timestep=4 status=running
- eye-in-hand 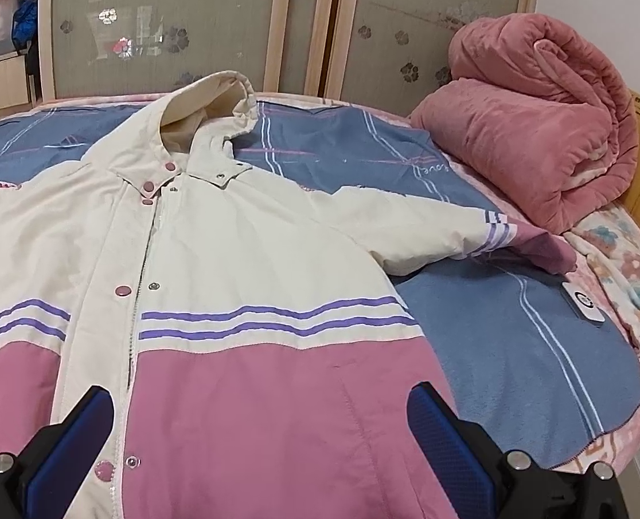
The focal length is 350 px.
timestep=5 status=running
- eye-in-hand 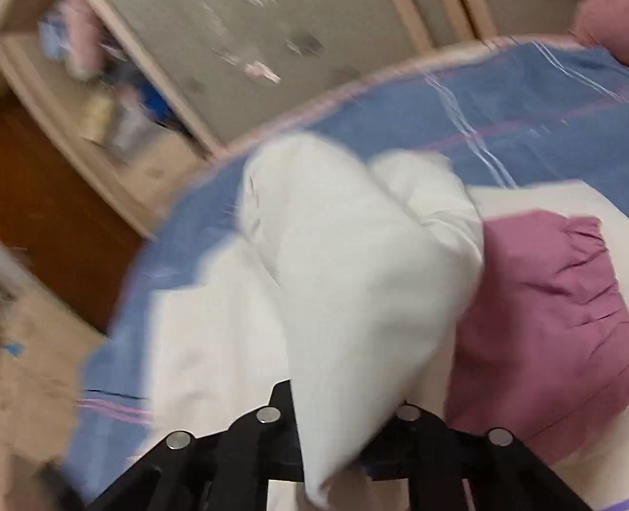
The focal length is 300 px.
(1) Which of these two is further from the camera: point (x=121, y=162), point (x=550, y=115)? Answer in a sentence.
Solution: It would be point (x=121, y=162).
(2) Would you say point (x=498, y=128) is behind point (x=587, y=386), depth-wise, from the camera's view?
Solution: yes
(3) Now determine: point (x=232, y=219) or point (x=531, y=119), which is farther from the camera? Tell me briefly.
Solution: Point (x=232, y=219), by depth.
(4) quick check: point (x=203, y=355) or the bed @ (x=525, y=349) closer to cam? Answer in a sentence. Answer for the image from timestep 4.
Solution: The nearer one is point (x=203, y=355).
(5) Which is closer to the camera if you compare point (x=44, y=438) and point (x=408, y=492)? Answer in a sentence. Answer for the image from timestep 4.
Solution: Pretty sure it's point (x=44, y=438).
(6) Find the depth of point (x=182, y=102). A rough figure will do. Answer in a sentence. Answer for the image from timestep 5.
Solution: It's roughly 929 mm from the lens.
